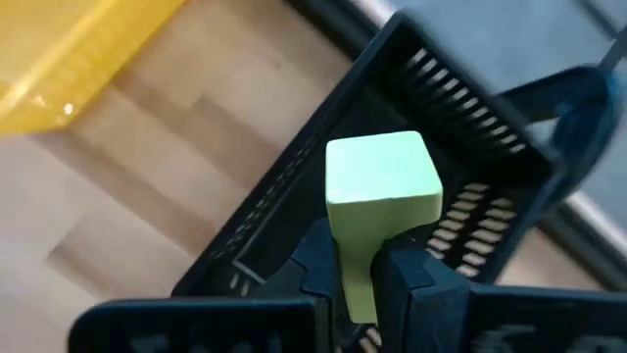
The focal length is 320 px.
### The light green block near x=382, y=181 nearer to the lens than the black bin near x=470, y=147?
Yes

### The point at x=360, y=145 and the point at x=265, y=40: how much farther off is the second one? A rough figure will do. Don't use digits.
Eight centimetres

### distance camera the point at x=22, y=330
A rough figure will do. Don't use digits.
Fifteen centimetres

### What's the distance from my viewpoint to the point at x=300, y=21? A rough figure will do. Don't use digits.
Eighteen centimetres

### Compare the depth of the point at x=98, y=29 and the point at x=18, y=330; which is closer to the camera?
The point at x=98, y=29

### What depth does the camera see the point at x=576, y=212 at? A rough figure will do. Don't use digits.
Twenty centimetres

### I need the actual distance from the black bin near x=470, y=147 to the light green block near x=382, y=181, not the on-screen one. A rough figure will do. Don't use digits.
Twelve centimetres

